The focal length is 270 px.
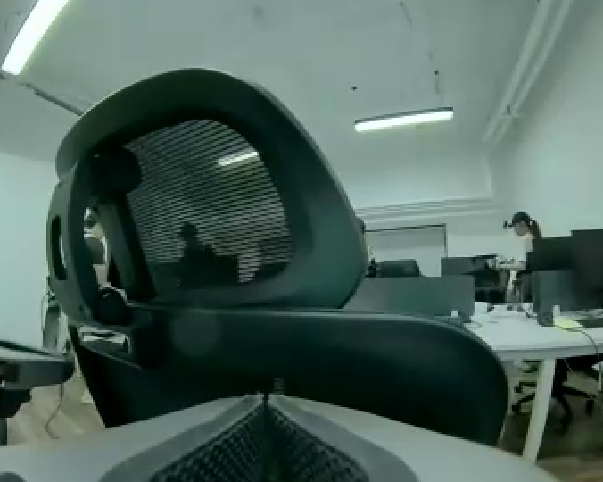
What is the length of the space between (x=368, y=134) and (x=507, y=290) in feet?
10.881

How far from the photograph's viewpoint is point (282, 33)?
246.9 cm

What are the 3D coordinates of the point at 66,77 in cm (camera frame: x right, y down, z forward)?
(-282.7, -212.9, 235.1)

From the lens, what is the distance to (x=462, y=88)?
10.584 ft

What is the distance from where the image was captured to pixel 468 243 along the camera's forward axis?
13.988 feet

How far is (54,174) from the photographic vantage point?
2.590 metres

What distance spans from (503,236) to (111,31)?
5989 mm

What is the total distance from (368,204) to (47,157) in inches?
189.75

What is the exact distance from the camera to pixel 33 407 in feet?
4.050

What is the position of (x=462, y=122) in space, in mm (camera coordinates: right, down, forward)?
(2618, -1912, 3945)

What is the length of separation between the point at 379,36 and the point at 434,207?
261.3 centimetres

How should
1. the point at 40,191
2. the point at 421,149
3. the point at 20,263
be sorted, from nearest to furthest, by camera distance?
1. the point at 20,263
2. the point at 40,191
3. the point at 421,149

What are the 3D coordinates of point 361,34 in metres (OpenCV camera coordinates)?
(0.684, -2.190, 2.524)

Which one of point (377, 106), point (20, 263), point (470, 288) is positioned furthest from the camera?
point (377, 106)

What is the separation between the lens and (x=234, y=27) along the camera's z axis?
91.61 inches

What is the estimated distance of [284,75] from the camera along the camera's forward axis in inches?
122.47

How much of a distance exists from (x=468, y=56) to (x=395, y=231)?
2975mm

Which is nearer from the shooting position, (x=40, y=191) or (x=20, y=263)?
(x=20, y=263)

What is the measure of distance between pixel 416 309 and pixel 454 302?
8.96 inches

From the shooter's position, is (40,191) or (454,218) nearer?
(40,191)

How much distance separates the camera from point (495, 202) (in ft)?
12.451

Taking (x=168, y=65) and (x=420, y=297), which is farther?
(x=168, y=65)

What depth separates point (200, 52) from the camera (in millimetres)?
2576
